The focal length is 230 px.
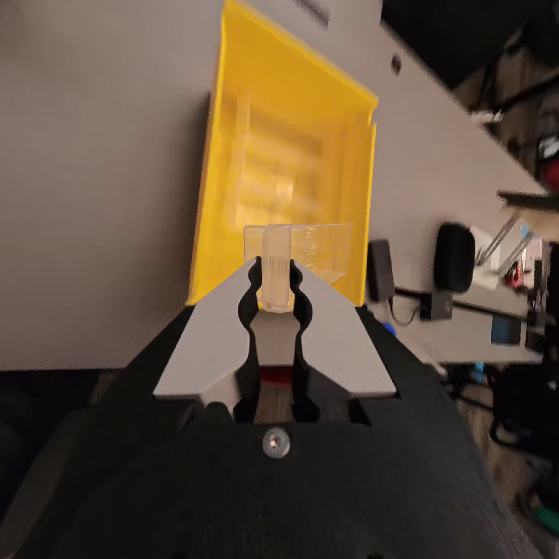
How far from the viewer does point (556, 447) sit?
1132mm

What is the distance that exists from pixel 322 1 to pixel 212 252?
0.476 metres

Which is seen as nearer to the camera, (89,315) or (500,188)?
(89,315)

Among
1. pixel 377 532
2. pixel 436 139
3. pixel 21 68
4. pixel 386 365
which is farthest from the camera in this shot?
pixel 436 139

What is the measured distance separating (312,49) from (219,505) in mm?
552

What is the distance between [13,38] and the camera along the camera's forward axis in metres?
0.220

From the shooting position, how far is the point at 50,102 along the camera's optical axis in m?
0.232

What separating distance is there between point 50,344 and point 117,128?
23.7cm

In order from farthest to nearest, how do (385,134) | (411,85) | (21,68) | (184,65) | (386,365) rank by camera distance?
(411,85) > (385,134) > (184,65) > (21,68) > (386,365)

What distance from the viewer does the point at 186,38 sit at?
295mm

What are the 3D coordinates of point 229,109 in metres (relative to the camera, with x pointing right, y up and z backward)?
(-0.067, 0.228, -0.314)

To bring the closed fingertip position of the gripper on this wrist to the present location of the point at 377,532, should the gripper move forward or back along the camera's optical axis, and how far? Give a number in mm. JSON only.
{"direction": "back", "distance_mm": 114}

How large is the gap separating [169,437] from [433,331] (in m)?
0.725

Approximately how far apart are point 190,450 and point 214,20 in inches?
18.42

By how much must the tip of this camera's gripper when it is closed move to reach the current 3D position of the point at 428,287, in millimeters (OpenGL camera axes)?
(392, -33, -462)

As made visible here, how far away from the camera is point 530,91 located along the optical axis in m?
1.986

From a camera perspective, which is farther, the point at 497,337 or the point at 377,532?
the point at 497,337

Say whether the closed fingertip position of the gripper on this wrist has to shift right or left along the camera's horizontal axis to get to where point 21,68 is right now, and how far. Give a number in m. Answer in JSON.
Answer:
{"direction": "left", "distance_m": 0.243}

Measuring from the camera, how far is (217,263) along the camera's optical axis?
311 mm

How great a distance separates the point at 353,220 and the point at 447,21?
0.751 m

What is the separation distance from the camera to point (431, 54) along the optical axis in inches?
27.05

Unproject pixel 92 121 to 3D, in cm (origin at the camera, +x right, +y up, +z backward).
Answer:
(-19.8, 16.7, -24.8)

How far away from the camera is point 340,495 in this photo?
0.141 feet

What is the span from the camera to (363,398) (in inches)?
2.47

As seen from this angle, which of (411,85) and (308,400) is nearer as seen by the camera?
(308,400)

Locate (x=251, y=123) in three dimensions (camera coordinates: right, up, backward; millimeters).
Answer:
(-40, 221, -332)

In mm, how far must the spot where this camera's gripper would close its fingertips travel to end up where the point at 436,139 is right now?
732
